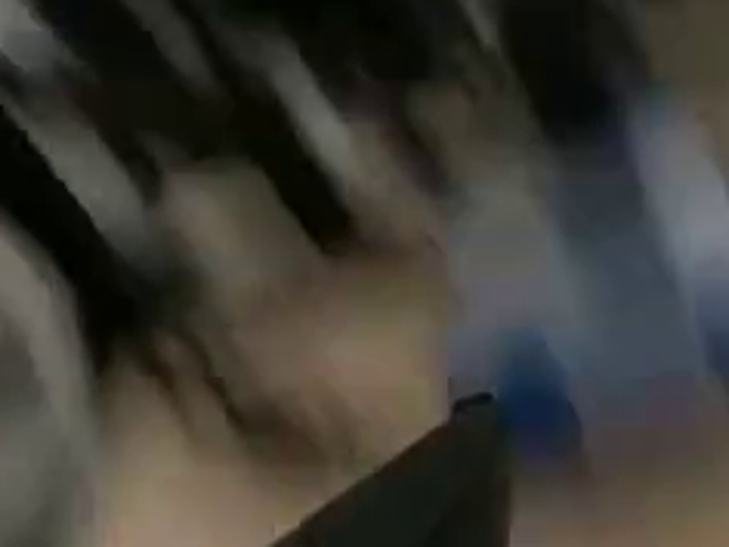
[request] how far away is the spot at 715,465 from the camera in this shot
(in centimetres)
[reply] Approximately 39.7 centimetres.
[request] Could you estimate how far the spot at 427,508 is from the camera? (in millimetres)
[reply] Approximately 82 millimetres.
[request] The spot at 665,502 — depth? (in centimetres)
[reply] Approximately 39.5 centimetres.
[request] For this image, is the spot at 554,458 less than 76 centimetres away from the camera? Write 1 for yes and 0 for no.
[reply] 1
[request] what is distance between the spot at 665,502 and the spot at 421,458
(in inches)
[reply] Approximately 13.1 inches.
